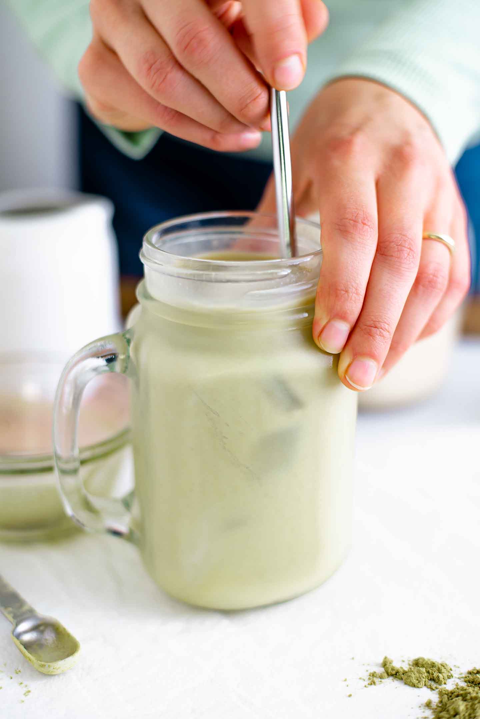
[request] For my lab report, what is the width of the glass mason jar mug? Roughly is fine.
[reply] 11 cm
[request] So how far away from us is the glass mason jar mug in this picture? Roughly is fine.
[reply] 39 cm
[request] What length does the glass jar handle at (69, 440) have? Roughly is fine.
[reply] 7 cm
